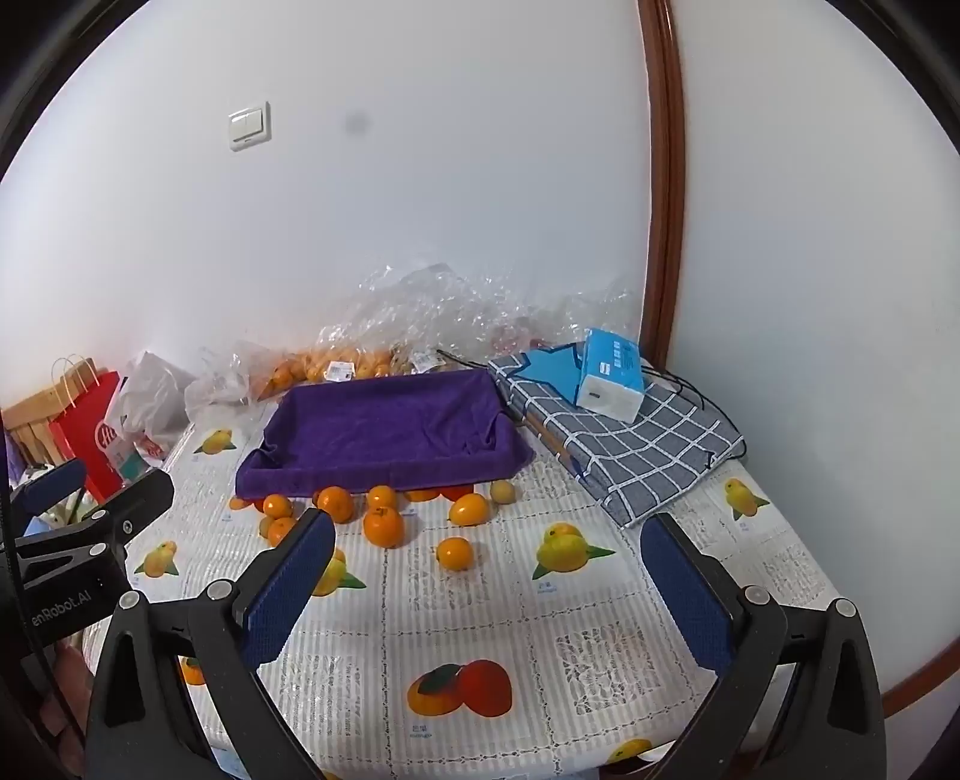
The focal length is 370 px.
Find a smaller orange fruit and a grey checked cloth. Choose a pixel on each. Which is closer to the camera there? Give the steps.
Smaller orange fruit: at (455, 554), depth ≈ 31.8 cm
Grey checked cloth: at (635, 467), depth ≈ 40.1 cm
Compare the depths: 31.8 < 40.1
Closer to the camera: smaller orange fruit
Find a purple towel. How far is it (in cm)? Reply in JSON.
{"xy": [425, 429], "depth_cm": 50.0}
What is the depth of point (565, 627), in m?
0.273
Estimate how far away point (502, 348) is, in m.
0.648
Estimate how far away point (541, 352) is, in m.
0.593
